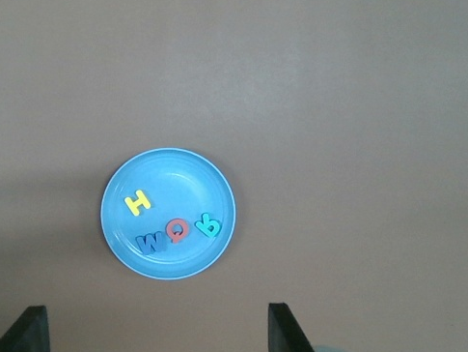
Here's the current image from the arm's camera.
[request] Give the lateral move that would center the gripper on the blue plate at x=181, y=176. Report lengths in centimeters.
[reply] Right: 1.2 cm.
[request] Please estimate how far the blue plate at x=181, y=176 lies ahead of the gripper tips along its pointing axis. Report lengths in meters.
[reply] ~0.399 m.
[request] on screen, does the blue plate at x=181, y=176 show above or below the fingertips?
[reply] Above.
